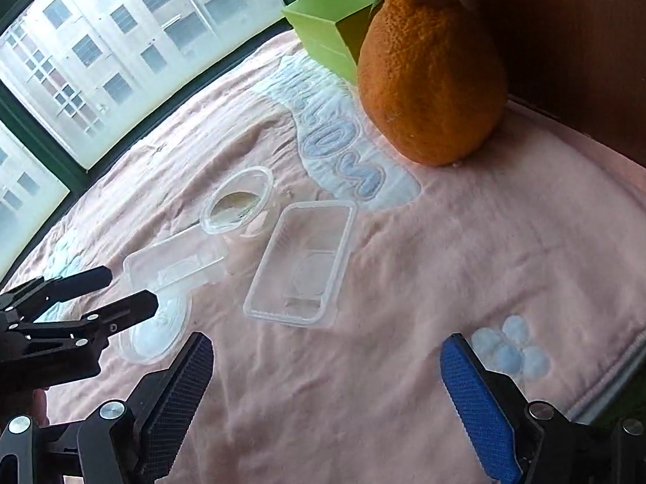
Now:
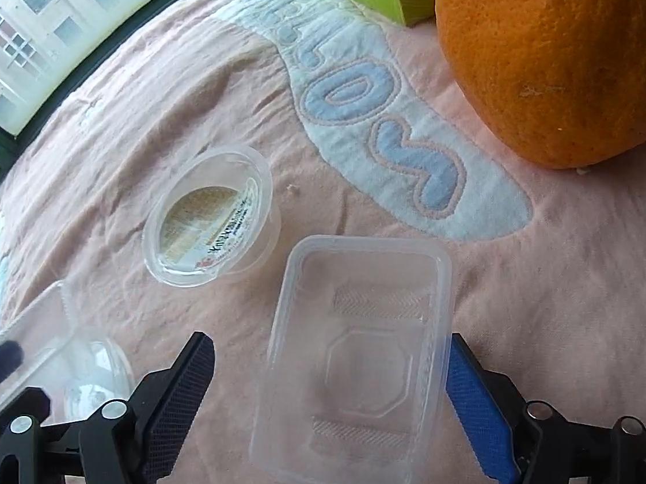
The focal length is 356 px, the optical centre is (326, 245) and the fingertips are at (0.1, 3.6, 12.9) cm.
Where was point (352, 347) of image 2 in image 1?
[309, 265]
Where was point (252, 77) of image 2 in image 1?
[274, 132]
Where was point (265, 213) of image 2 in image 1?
[269, 198]
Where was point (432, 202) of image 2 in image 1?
[363, 192]
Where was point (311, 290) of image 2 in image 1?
[292, 240]
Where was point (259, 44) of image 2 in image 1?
[280, 110]
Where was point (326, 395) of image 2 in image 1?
[294, 290]
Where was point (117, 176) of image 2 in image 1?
[181, 193]
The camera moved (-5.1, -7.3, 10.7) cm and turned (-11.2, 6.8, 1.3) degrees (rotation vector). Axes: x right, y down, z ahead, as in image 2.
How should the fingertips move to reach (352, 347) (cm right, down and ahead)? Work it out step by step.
Same point in image 1: (309, 265)
Lens distortion: small
With the camera's turn undone = (309, 265) rotated by (11.2, -6.8, -1.3) degrees = (265, 196)
Parallax in y = 196 − 347 = -151 px
Pixels from centre = 196 − 245 = -49 px
Depth = (focal length × move down − pixels from centre × move ahead) / parallax = (356 × (-7.3) − (-49) × 10.7) / (-151) = (-2598.8 − (-524.3)) / (-151) = -2074.5 / (-151) = 13.7 cm
Right of the camera = (x − centre x) × depth / focal length = (352 − 326) × 13.7 / 356 = 1.0 cm
Down from the camera = (y − centre y) × depth / focal length = (347 − 245) × 13.7 / 356 = 3.9 cm
From the fingertips = (right, down, depth) − fingertips = (1.0, 3.9, 13.7) − (0.1, 3.6, 12.9) = (0.9, 0.3, 0.8) cm
Would closing now pinch that exact spot? maybe
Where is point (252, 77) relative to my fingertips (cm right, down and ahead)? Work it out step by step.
Same point in image 1: (274, 132)
Lens distortion: too large to triangulate
Estimated depth ≈ 23.1 cm
Right of the camera ≈ -5.3 cm
Down from the camera ≈ -12.0 cm
From the fingertips = (right, down, depth) − fingertips = (-5.3, -12.0, 23.1) − (0.1, 3.6, 12.9) = (-5.4, -15.6, 10.2) cm
Would closing now pinch that exact spot? no
